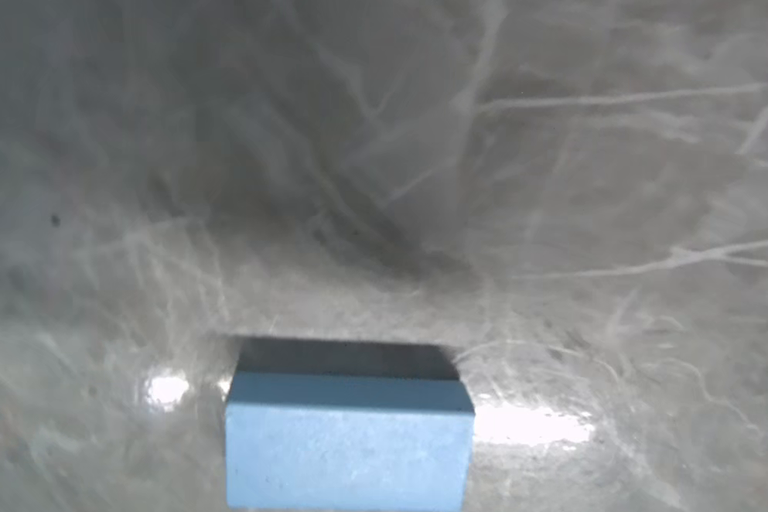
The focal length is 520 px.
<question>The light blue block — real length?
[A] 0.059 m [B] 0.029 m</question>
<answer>A</answer>
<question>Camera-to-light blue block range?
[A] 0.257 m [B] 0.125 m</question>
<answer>B</answer>
